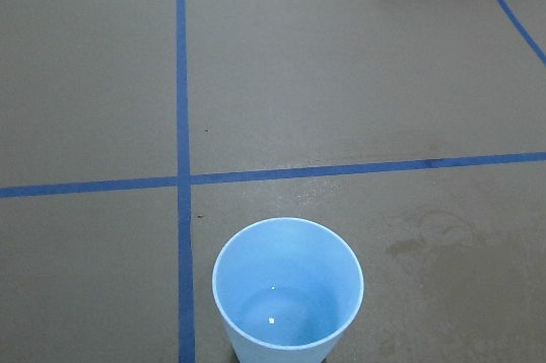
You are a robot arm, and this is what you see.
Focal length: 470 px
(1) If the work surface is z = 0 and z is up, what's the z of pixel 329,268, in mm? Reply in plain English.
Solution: Relative to the work surface, the height of pixel 329,268 is 58 mm.
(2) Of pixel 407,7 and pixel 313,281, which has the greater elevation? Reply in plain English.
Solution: The one that's higher is pixel 313,281.
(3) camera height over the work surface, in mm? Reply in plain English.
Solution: The camera is 293 mm above the work surface.
